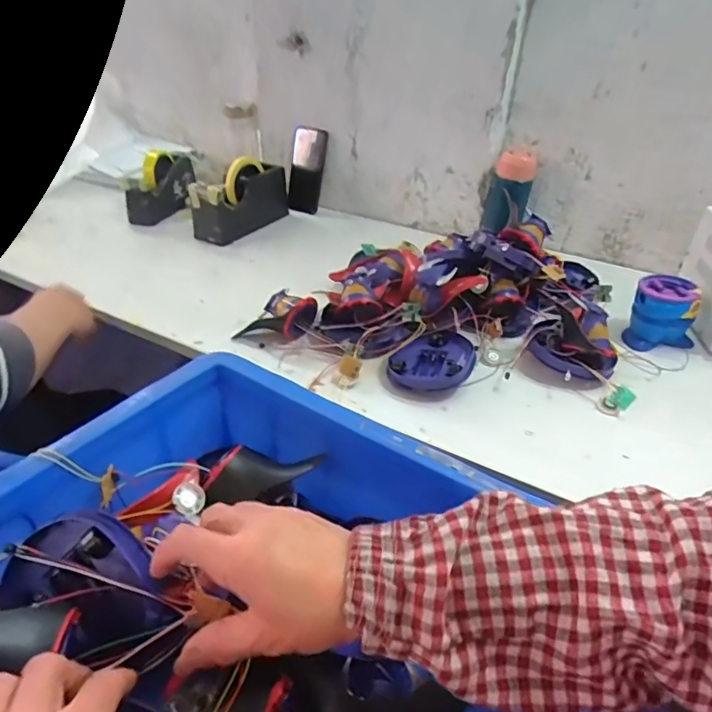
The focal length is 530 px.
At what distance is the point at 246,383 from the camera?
487 millimetres

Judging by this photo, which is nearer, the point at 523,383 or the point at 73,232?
the point at 523,383

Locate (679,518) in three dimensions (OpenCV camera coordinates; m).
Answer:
(0.155, 0.078, 0.254)

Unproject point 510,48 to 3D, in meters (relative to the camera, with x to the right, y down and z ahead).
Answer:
(0.243, -0.484, 0.831)

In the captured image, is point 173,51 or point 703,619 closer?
point 703,619

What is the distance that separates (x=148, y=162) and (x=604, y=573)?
1024mm

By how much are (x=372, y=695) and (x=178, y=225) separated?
87.1 cm

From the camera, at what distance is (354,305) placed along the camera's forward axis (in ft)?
2.21

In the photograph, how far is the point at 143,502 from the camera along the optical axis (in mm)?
421

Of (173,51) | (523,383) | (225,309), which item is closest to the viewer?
(523,383)

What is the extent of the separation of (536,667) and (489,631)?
3.1 centimetres

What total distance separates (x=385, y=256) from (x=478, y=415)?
0.960 feet

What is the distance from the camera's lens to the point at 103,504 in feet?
1.33

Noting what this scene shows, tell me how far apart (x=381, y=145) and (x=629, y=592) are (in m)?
0.91

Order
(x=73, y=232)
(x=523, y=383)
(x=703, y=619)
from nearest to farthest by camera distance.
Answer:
(x=703, y=619) < (x=523, y=383) < (x=73, y=232)

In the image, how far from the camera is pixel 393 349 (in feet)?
2.20

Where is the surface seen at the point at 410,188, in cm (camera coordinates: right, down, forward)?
(10.4, -31.7, 100.4)

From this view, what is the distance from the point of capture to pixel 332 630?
0.852 feet

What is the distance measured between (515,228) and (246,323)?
38.7 centimetres

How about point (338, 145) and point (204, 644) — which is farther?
point (338, 145)

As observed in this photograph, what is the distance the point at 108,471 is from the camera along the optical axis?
0.42 m

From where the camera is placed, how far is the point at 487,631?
0.26 metres

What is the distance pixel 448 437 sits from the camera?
0.58 metres
